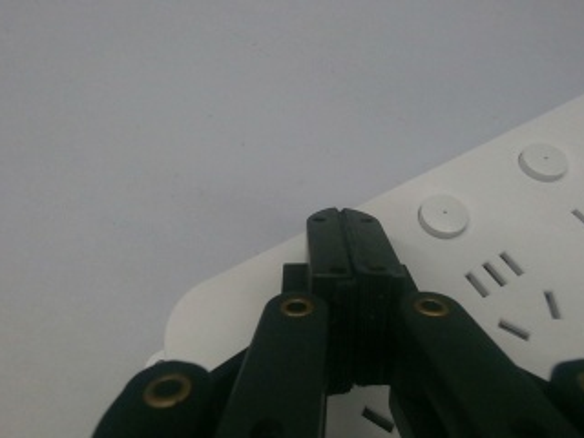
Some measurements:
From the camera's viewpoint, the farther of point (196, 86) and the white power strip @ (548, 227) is point (196, 86).
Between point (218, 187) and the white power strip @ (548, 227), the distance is 12.4 centimetres.
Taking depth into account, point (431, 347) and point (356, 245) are 3.0 centimetres apart.
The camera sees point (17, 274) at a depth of 15.2 centimetres.
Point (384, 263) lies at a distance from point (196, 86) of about 17.2 centimetres.
